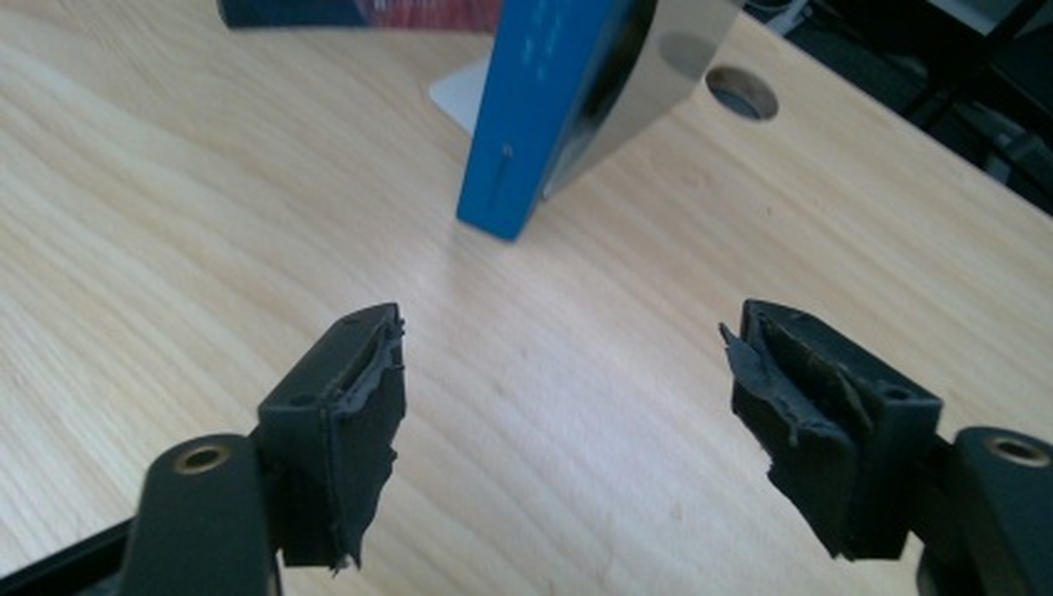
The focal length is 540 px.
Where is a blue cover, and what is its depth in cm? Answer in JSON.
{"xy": [557, 33], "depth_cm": 15.2}
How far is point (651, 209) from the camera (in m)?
0.26
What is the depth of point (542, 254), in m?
0.23
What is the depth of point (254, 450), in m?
0.06
